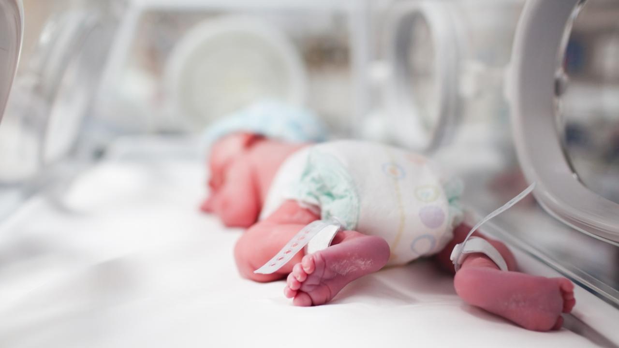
the blue knit hat at [270, 123] observed depth (cm): 74
sensor-to-newborn baby at [369, 218] distance (cm): 46
distance from the newborn baby at [369, 218] to the blue knit hat at [270, 123] (cm): 30
